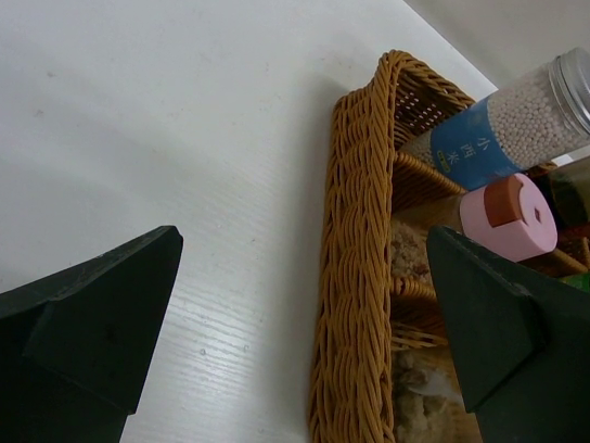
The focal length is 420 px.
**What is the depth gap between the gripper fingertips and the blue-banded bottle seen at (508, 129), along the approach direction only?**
121 mm

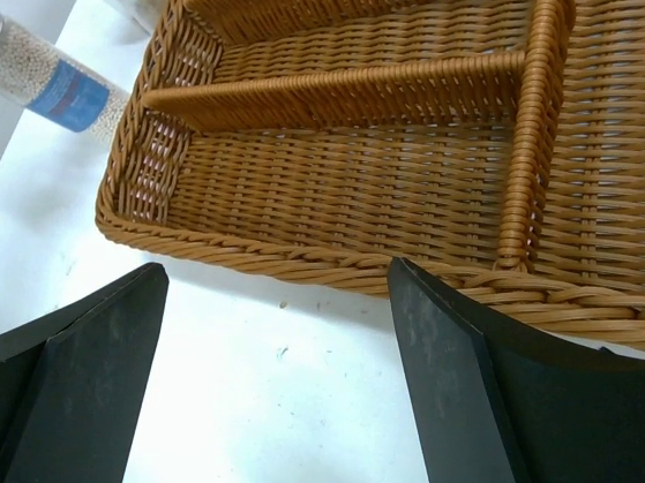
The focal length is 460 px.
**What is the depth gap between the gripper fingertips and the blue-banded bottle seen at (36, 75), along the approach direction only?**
238 mm

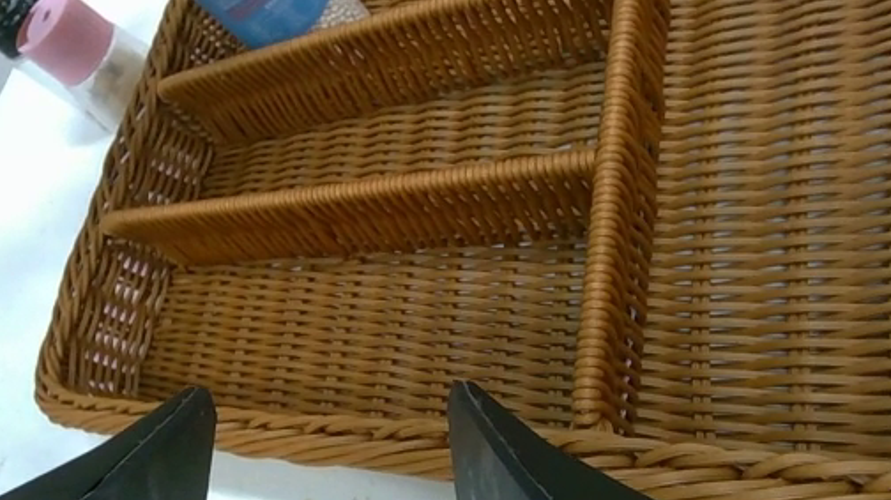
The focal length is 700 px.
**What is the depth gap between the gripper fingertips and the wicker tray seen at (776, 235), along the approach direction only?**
81 mm

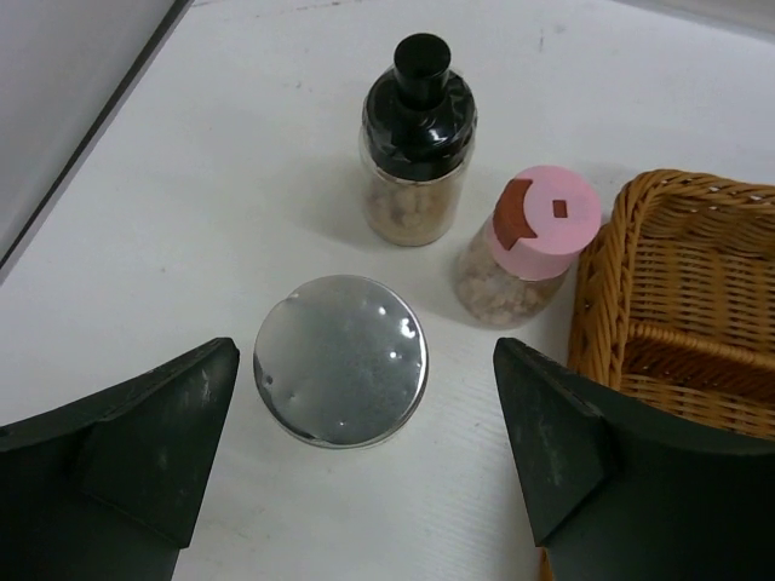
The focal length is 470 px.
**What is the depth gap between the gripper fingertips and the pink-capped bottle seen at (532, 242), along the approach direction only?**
71 mm

